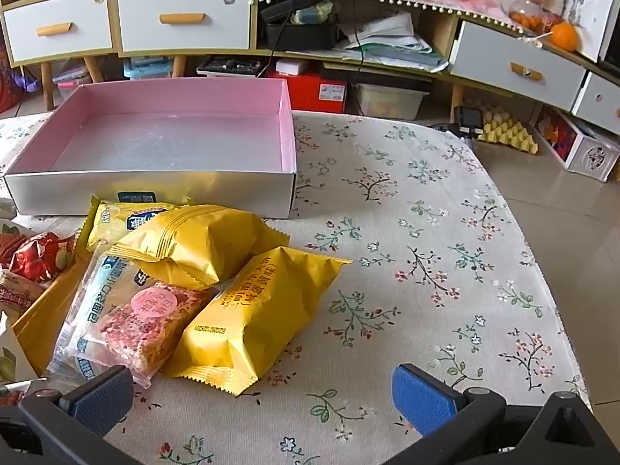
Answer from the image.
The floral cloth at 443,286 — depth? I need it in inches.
11.1 inches
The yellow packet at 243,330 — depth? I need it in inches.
7.4 inches
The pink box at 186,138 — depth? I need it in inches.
15.5 inches
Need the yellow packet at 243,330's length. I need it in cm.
9.4 centimeters
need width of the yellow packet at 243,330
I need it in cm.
4.5 centimeters
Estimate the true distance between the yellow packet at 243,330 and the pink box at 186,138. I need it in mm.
273 millimeters
